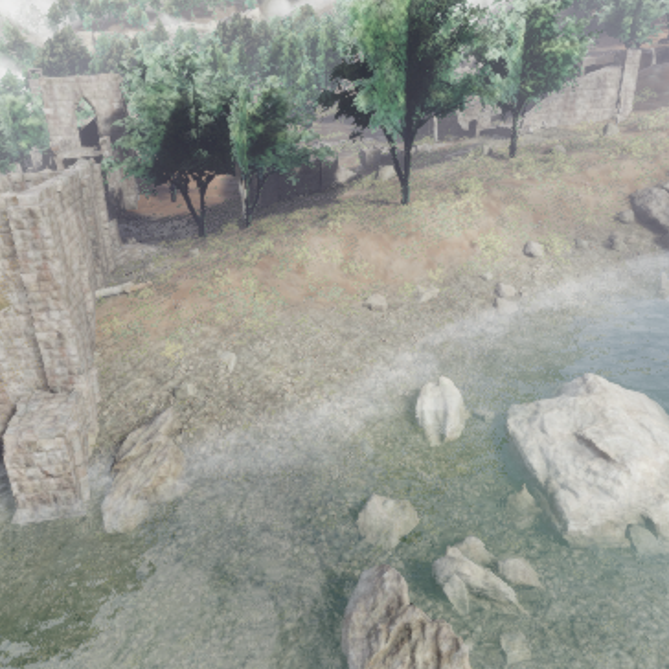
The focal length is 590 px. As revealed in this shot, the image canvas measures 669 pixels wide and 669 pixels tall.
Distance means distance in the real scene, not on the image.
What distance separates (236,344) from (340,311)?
600 centimetres

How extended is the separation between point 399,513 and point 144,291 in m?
16.5

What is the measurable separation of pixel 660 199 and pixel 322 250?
66.6 feet

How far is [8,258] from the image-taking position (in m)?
19.0

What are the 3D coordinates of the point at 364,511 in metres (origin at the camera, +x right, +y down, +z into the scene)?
(0.84, 5.47, 18.24)

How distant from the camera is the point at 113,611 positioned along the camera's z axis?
15.6 meters

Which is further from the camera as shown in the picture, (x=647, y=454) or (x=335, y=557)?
(x=647, y=454)

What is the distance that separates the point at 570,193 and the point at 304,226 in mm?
16498

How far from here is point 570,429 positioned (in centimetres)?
2076

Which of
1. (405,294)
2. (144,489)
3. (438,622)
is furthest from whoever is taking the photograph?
(405,294)

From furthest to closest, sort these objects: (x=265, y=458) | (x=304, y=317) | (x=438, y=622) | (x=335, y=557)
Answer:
(x=304, y=317) → (x=265, y=458) → (x=335, y=557) → (x=438, y=622)

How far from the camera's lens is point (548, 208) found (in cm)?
3682

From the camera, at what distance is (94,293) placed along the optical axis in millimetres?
27533

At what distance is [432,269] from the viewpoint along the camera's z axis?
32782 mm

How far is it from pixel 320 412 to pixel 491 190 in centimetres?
2069

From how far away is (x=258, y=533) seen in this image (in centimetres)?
1789

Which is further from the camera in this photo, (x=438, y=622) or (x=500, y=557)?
(x=500, y=557)

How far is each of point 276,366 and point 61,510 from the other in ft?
33.8

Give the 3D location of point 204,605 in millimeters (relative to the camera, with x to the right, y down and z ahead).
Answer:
(-3614, 7469, 15683)

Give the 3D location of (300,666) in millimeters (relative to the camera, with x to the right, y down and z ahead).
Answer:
(-879, 8033, 14040)

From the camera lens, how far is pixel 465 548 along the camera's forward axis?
55.3ft

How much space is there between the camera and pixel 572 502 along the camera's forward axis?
58.8ft

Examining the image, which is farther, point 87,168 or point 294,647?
point 87,168
